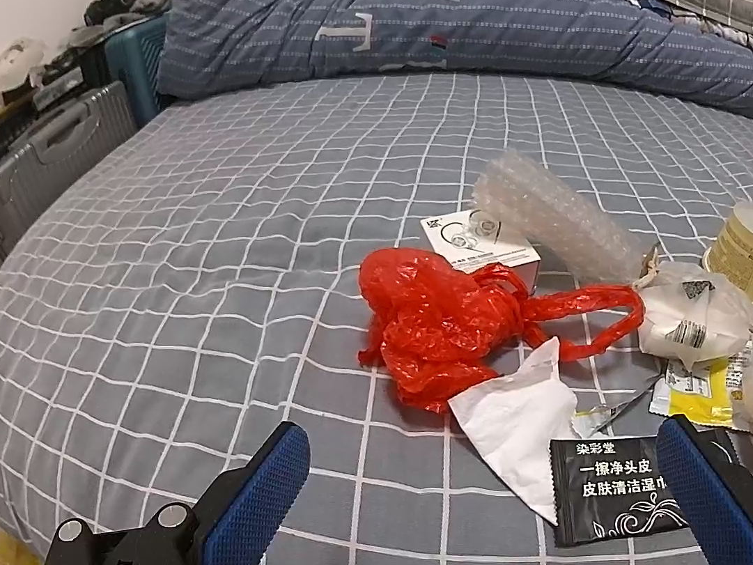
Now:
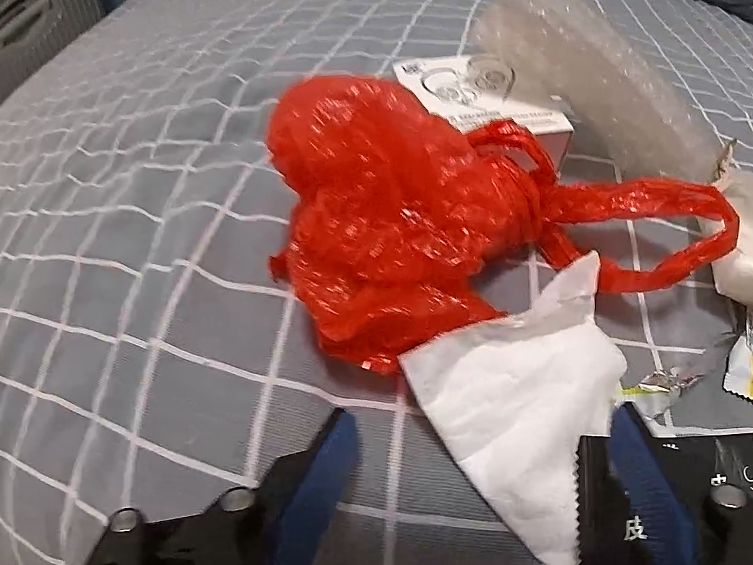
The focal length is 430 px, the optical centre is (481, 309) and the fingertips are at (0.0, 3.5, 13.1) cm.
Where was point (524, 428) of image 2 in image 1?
[518, 437]
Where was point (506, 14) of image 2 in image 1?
[490, 189]
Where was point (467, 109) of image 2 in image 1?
[472, 252]
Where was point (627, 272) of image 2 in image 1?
[577, 346]
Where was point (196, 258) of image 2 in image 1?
[304, 352]
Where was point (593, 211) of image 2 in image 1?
[554, 312]
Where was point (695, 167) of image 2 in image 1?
[625, 271]
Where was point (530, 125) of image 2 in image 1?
[511, 261]
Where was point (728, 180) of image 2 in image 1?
[654, 274]
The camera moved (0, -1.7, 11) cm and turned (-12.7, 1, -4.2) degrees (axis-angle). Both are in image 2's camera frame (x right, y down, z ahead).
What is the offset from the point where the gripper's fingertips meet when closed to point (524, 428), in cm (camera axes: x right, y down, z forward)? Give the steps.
Same point in image 1: (518, 437)
Lens distortion: small
Corrected for the turn = (518, 437) rotated by (12.7, -1, 4.2) degrees = (503, 340)
Parallax in y = 340 - 428 = -88 px
Pixels from centre = 340 - 309 = 31 px
Depth = (focal length * move down - pixels from centre * move ahead) / parallax = (430 * (-1.7) - 31 * 11) / (-88) = (-731 - 341) / (-88) = -1072 / (-88) = 12.2 cm
Right of the camera = (x - centre x) * depth / focal length = (524 - 481) * 12.2 / 430 = 1.2 cm
Down from the camera = (y - centre y) * depth / focal length = (428 - 309) * 12.2 / 430 = 3.4 cm
Offset = (right, down, depth) - fingertips = (1.2, 3.4, 12.2) - (0.0, 3.5, 13.1) = (1.2, -0.1, -0.9) cm
Between the fingers? yes
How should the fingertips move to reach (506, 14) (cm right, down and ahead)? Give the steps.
Same point in image 1: (490, 189)
Lens distortion: too large to triangulate
Estimated depth ≈ 15.7 cm
Right of the camera ≈ 1.1 cm
Down from the camera ≈ -13.0 cm
Offset = (right, down, depth) - fingertips = (1.1, -13.0, 15.7) - (0.0, 3.5, 13.1) = (1.1, -16.5, 2.6) cm
Between the fingers? no
